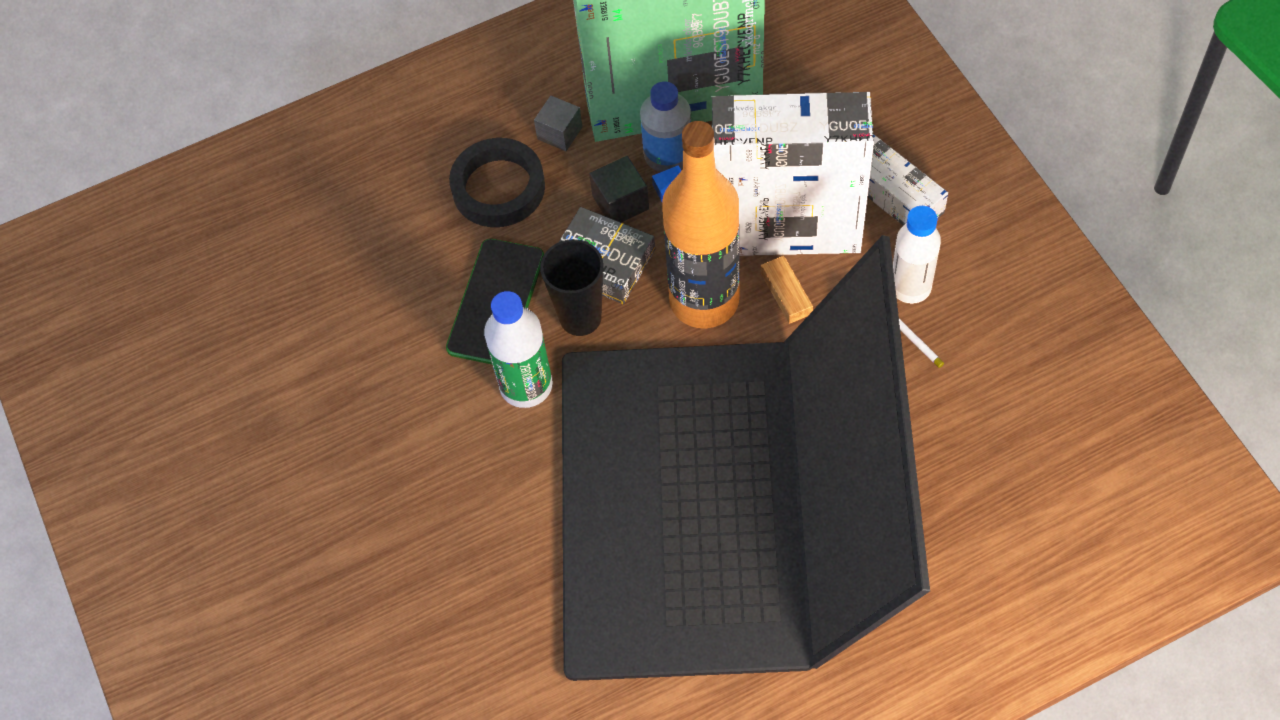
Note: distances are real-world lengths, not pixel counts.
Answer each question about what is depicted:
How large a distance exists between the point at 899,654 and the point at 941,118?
2.100 ft

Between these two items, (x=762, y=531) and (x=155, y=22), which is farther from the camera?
(x=155, y=22)

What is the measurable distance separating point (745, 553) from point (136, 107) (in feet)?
6.418

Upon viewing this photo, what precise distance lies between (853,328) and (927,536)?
228 mm

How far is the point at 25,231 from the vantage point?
1911 mm

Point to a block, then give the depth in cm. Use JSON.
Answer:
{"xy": [558, 123], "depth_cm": 189.5}

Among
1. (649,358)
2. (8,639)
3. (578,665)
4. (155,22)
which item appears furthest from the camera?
(155,22)

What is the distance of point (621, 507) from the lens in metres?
1.698

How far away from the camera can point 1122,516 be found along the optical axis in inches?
66.04

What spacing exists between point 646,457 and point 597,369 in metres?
0.116

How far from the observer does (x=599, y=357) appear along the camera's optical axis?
5.842 feet

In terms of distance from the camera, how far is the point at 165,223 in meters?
1.906

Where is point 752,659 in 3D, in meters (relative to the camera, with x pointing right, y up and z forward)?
(0.108, -0.288, 1.615)

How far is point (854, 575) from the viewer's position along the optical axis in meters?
1.549

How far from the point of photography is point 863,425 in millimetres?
1577

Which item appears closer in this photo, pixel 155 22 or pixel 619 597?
pixel 619 597

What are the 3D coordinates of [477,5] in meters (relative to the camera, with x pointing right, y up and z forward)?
(-0.314, 0.685, 3.245)

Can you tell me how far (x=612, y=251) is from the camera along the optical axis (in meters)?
1.822
